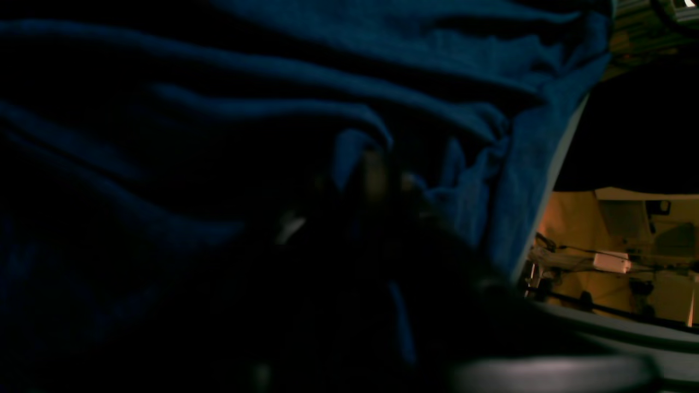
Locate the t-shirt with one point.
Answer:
[272,82]

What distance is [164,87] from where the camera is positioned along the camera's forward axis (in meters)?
0.086

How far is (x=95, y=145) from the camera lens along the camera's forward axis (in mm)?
80

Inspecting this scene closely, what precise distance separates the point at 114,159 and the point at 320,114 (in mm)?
64

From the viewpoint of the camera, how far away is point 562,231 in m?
1.978

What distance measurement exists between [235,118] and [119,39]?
0.112ft

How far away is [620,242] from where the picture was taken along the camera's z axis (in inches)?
91.14

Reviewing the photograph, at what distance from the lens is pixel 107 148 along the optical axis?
81mm

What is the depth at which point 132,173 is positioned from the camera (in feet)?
0.273

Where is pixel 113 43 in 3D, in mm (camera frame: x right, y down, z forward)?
(-64, -42, 78)

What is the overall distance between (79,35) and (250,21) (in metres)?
0.046

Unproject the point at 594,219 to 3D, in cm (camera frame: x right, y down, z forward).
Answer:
(186.8, 15.5, 229.6)

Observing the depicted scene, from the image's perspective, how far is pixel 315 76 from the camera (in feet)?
0.360

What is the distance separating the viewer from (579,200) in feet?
7.022
